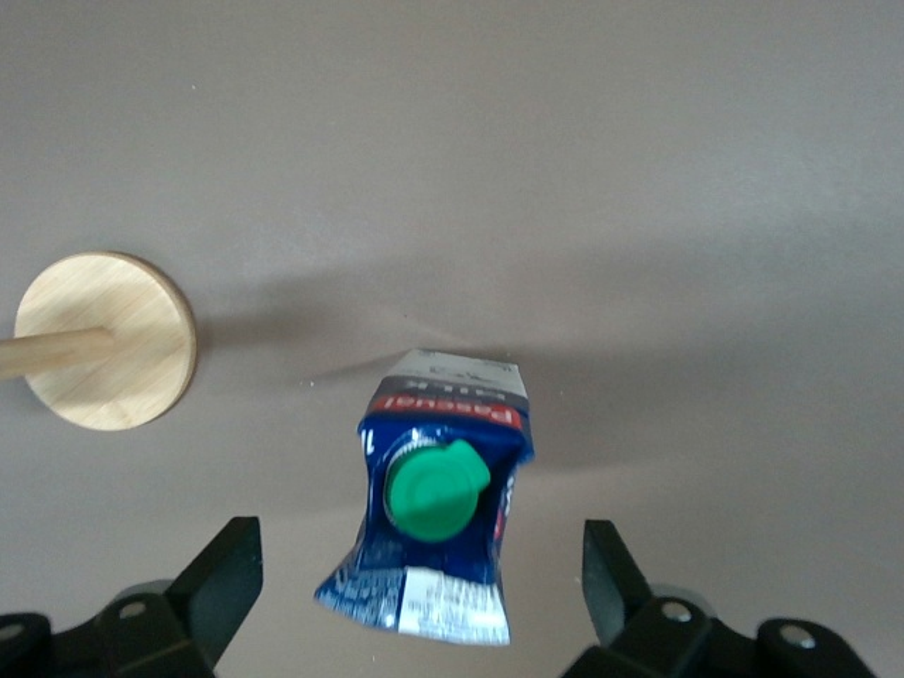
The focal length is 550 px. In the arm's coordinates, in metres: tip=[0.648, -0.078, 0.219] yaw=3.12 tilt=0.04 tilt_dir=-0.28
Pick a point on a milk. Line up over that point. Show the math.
Milk: at (437, 514)
Spot straight below the gripper: (426, 532)
Gap right in the image ≈ 0.004 m
Gap up in the image ≈ 0.006 m
Image right, in the arm's axes = (cos(yaw), sin(yaw)) = (cos(3.12), sin(3.12)) = (-1.000, 0.022)
Image up, in the arm's axes = (-sin(yaw), cos(yaw)) = (-0.022, -1.000)
Move = gap right × image right + gap up × image up = 0.004 × (-1.000, 0.022) + 0.006 × (-0.022, -1.000) = (-0.004, -0.006) m
Target = tip + move = (0.648, -0.078) + (-0.004, -0.006) = (0.644, -0.084) m
Length of the move = √((-0.004)² + (-0.006)²) = 0.007 m
Lined up before moving (within 0.02 m)? 0.007 < 0.02, so yes
